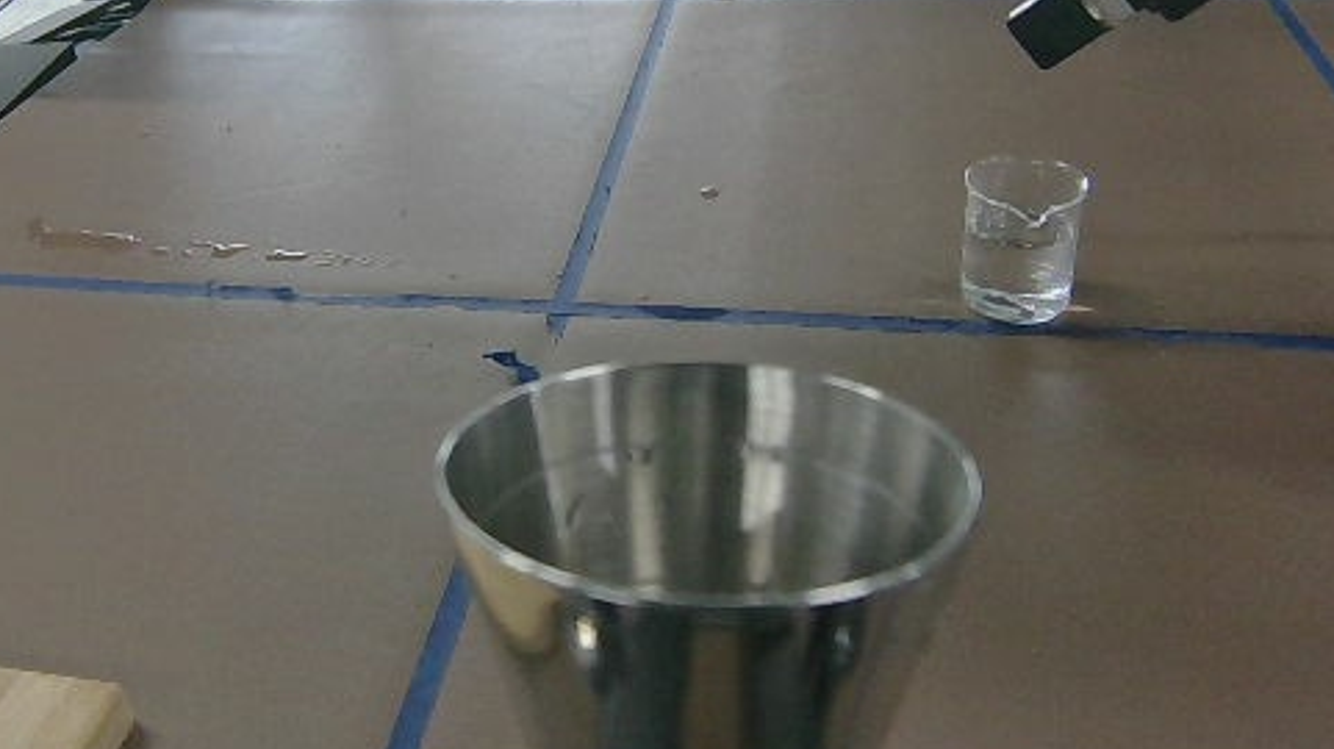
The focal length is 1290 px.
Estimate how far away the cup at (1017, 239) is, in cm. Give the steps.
True span: about 4.6 cm
Opposite edges: (963, 237), (1077, 242)
Span in pixels = sqrt((1077 - 963)^2 + (242 - 237)^2) = 114 px
Distance from the camera = focal length * true span / span in pixels = 1290 * 4.6 / 114 = 52.1 cm
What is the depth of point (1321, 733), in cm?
37.0
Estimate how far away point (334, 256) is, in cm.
64.4
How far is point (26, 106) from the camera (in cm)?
83.1
